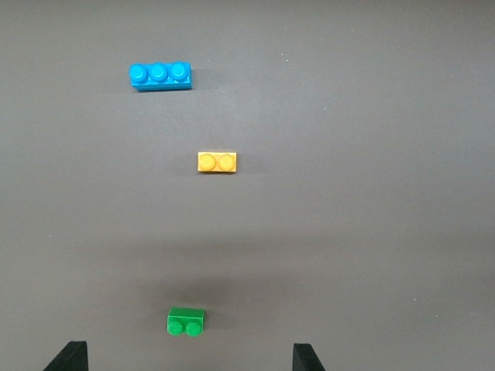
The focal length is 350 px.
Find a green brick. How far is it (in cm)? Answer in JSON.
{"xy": [186, 320], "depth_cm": 61.0}
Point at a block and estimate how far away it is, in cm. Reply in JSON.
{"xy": [217, 162], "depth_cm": 56.1}
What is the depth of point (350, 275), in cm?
63.0
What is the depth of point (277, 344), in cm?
65.5
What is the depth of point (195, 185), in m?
0.61
